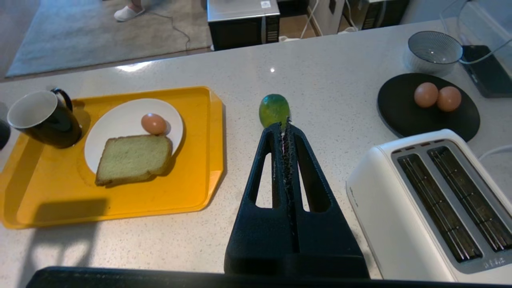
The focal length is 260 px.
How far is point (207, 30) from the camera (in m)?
2.02
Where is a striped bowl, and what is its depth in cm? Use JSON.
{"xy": [434, 50], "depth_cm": 60.3}
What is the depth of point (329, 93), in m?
0.60
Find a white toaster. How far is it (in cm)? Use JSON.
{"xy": [435, 200], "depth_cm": 30.7}
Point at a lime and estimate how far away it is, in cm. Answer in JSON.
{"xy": [274, 110], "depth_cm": 50.7}
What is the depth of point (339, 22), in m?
1.54
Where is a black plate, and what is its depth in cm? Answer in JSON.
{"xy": [430, 115], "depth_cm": 53.8}
